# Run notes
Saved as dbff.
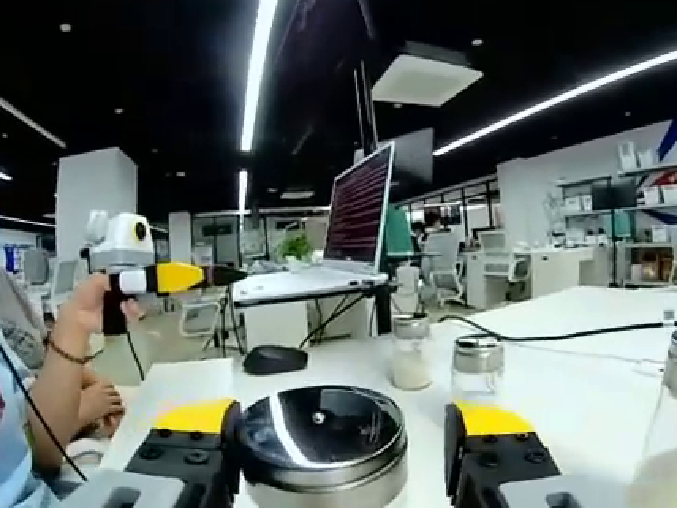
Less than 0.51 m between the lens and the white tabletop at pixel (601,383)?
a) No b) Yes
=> b
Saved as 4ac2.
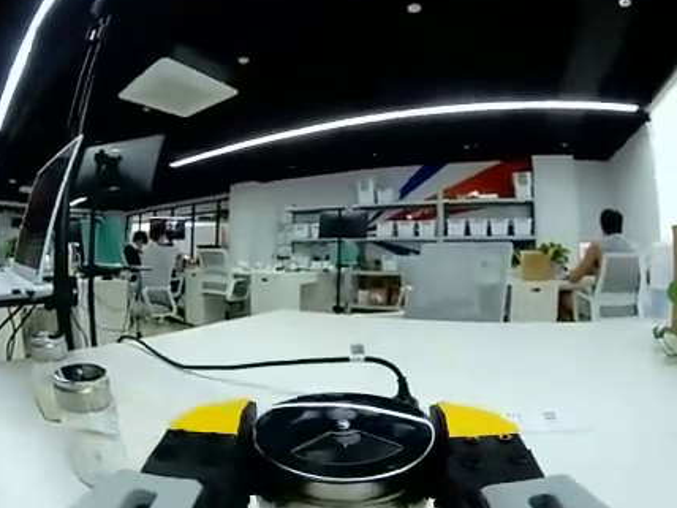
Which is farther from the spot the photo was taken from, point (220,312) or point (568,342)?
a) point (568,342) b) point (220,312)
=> b
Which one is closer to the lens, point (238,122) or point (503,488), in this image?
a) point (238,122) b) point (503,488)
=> b
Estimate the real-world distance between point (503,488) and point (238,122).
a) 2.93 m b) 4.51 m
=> b
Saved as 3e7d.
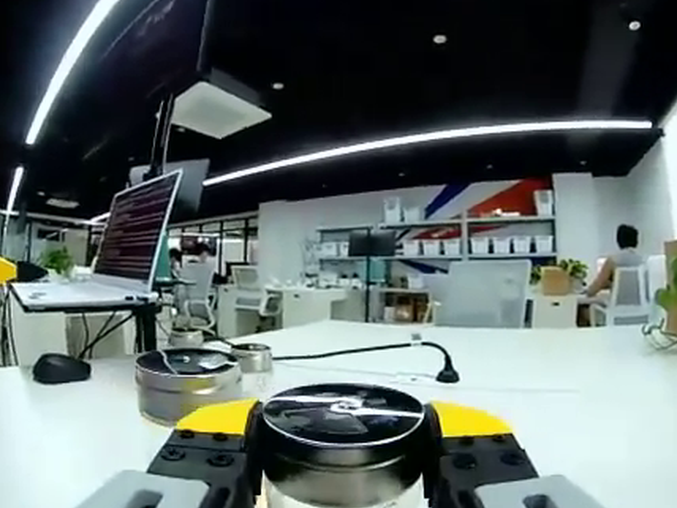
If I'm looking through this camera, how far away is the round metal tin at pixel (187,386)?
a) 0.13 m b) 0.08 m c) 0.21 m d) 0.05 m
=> a
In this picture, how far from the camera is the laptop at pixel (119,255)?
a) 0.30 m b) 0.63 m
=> b
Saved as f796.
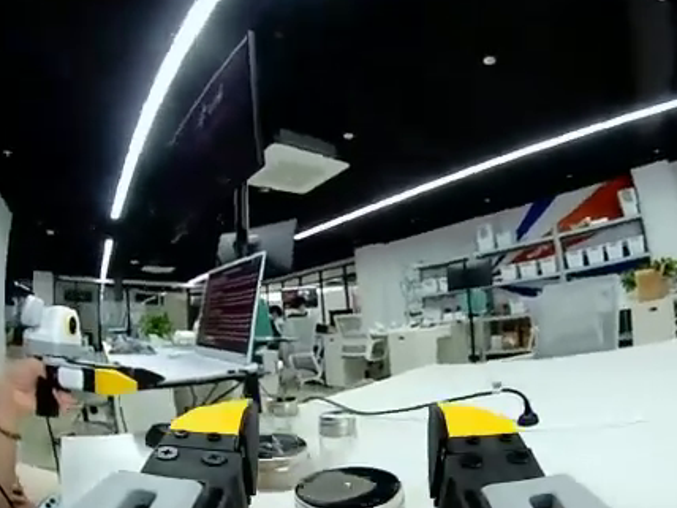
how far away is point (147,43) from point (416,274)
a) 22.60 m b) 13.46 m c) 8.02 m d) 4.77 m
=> d
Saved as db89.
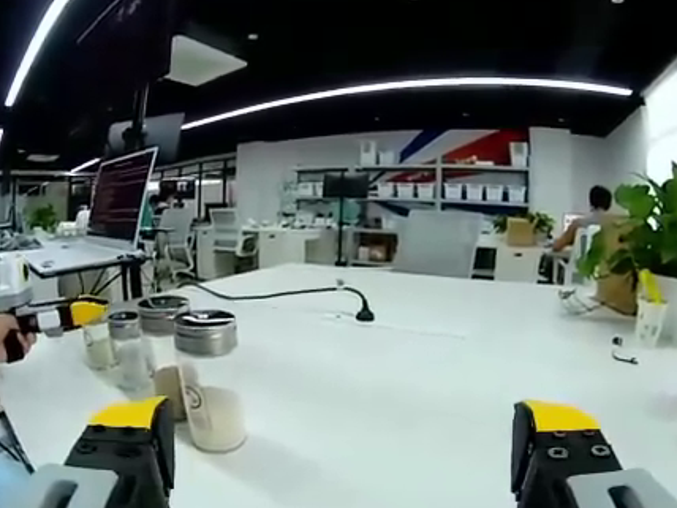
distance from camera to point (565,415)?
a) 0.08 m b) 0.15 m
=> a
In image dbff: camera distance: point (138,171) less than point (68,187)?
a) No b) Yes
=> a
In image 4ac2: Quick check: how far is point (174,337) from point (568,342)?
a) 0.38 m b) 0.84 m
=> b
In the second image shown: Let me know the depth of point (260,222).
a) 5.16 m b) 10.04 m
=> a
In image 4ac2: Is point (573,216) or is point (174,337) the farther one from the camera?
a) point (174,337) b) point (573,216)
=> b
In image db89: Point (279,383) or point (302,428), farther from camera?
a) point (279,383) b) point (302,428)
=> a
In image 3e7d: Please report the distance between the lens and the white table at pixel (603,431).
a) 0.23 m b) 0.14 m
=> a
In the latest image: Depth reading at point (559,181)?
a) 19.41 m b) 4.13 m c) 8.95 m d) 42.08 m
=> b
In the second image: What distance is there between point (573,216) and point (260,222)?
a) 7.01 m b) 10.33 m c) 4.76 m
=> c
